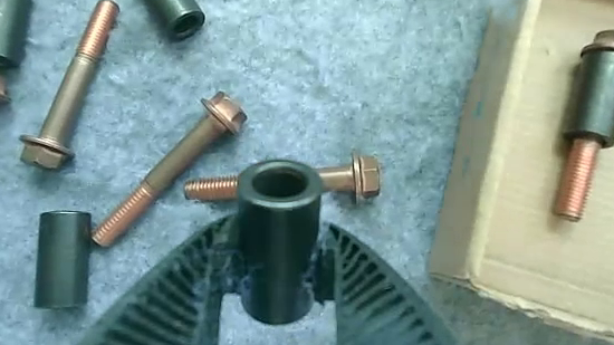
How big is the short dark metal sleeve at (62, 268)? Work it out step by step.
Actual size ≈ 3.3 cm
Endpoints: (60, 307), (66, 212)
Size in the image = √((66 − 60)² + (307 − 212)²) = 95 px
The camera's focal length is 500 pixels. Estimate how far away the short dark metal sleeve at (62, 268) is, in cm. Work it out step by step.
Depth = focal length × actual size ÷ size in the image = 500 × 3.3 ÷ 95 = 17.4 cm
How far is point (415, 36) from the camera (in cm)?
21.4
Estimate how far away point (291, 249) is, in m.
0.111
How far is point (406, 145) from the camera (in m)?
0.203
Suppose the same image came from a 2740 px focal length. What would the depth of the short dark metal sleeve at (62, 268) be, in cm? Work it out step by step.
Depth = focal length × actual size ÷ size in the image = 2740 × 3.3 ÷ 95 = 95.2 cm
